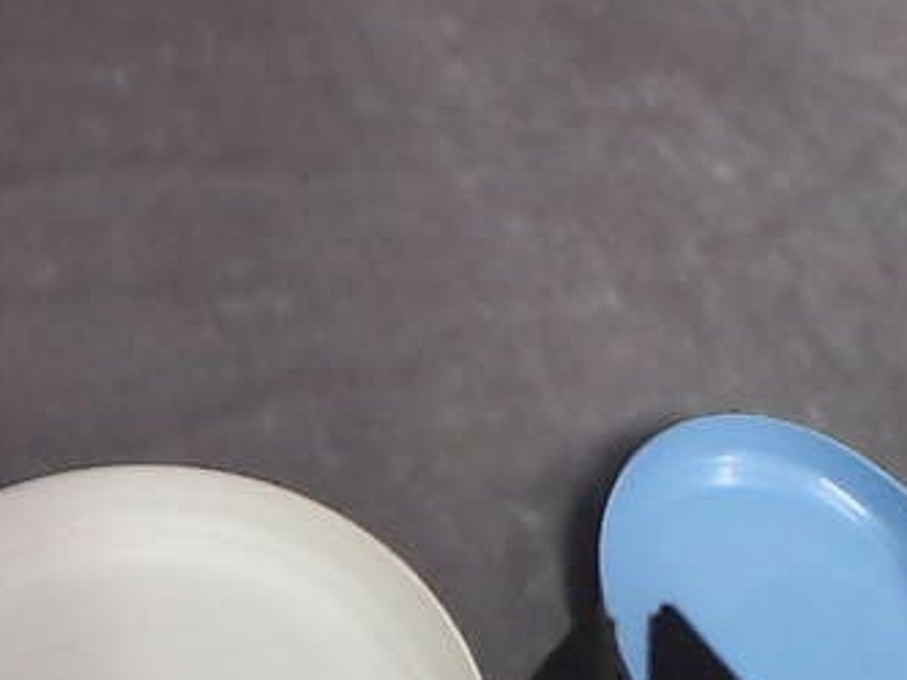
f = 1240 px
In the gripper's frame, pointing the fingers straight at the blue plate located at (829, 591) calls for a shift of 84 millimeters right and 219 millimeters down.
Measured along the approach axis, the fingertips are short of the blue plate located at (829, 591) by 367 millimeters.
